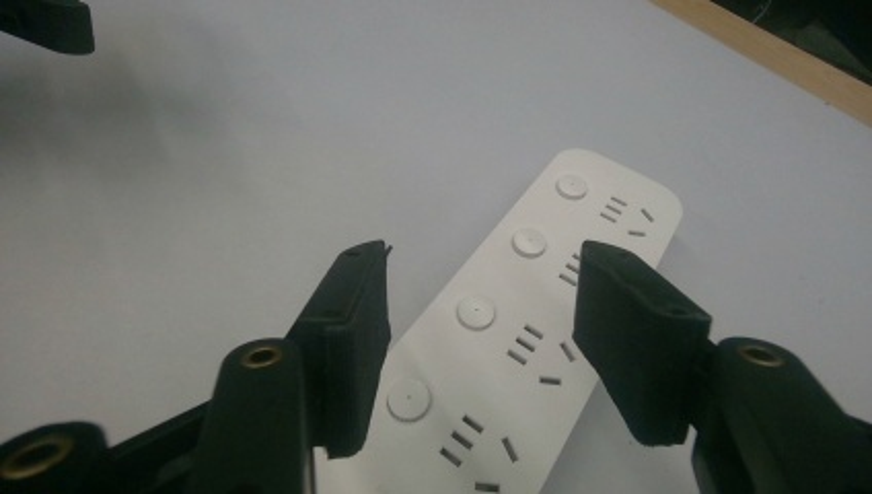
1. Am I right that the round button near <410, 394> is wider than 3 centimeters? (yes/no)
No
